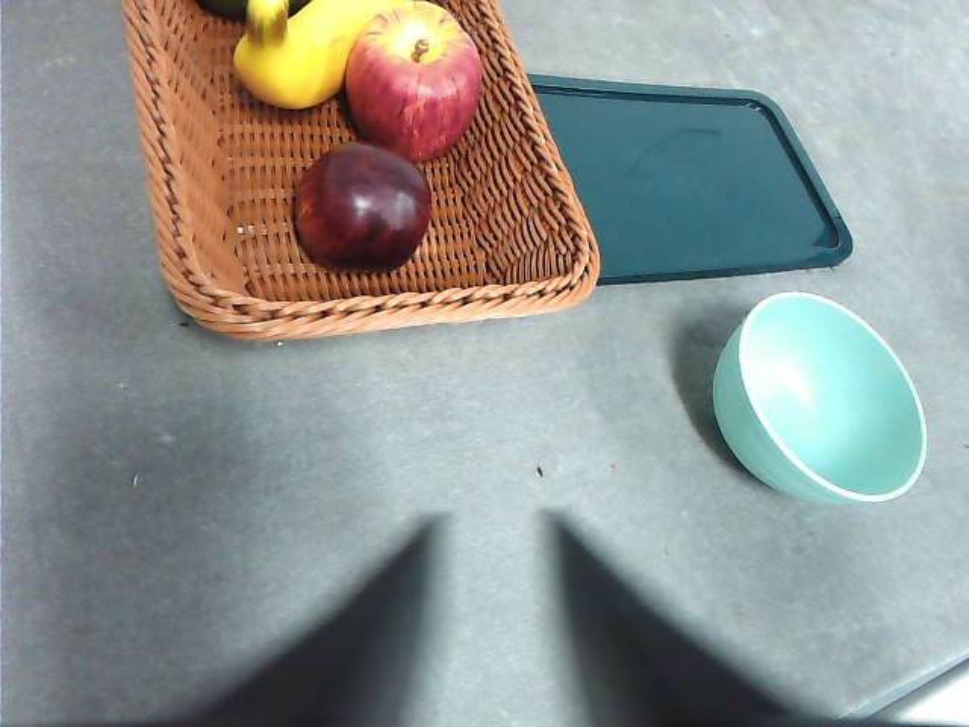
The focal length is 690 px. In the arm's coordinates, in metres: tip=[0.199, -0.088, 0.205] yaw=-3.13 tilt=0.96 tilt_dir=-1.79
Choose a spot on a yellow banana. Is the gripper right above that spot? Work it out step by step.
Yellow banana: at (291, 59)
Spot straight below the gripper: (351, 679)
Gap right in the picture ≈ -0.067 m
Gap up in the picture ≈ 0.252 m
Picture right, in the arm's axes = (cos(yaw), sin(yaw)) = (cos(-3.13), sin(-3.13)) = (-1.000, -0.012)
Picture up, in the arm's axes = (-sin(yaw), cos(yaw)) = (0.012, -1.000)
Move = gap right × picture right + gap up × picture up = -0.067 × (-1.000, -0.012) + 0.252 × (0.012, -1.000) = (0.070, -0.251) m
New position = tip + move = (0.199, -0.088) + (0.070, -0.251) = (0.269, -0.339) m
Distance to move = √(0.070² + (-0.251)²) = 0.261 m
Lined up (within 0.02 m)? 0.261 ≥ 0.02, so no
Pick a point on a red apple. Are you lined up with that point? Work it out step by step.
Red apple: at (415, 71)
Spot straight below the gripper: (351, 679)
Gap right in the picture ≈ -0.010 m, ignoring height (the point only appears right of the landing spot because of the viewpoint)
Gap up in the picture ≈ 0.258 m
Picture right, in the arm's axes = (cos(yaw), sin(yaw)) = (cos(-3.13), sin(-3.13)) = (-1.000, -0.012)
Picture up, in the arm's axes = (-sin(yaw), cos(yaw)) = (0.012, -1.000)
Move = gap right × picture right + gap up × picture up = -0.010 × (-1.000, -0.012) + 0.258 × (0.012, -1.000) = (0.013, -0.258) m
New position = tip + move = (0.199, -0.088) + (0.013, -0.258) = (0.212, -0.346) m
Distance to move = √(0.013² + (-0.258)²) = 0.258 m
Lined up (within 0.02 m)? 0.258 ≥ 0.02, so no
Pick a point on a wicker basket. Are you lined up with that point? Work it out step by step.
Wicker basket: at (509, 249)
Spot straight below the gripper: (351, 679)
Gap right in the picture ≈ 0.056 m
Gap up in the picture ≈ 0.210 m
Picture right, in the arm's axes = (cos(yaw), sin(yaw)) = (cos(-3.13), sin(-3.13)) = (-1.000, -0.012)
Picture up, in the arm's axes = (-sin(yaw), cos(yaw)) = (0.012, -1.000)
Move = gap right × picture right + gap up × picture up = 0.056 × (-1.000, -0.012) + 0.210 × (0.012, -1.000) = (-0.053, -0.211) m
New position = tip + move = (0.199, -0.088) + (-0.053, -0.211) = (0.146, -0.299) m
Distance to move = √((-0.053)² + (-0.211)²) = 0.218 m
Lined up (within 0.02 m)? 0.218 ≥ 0.02, so no
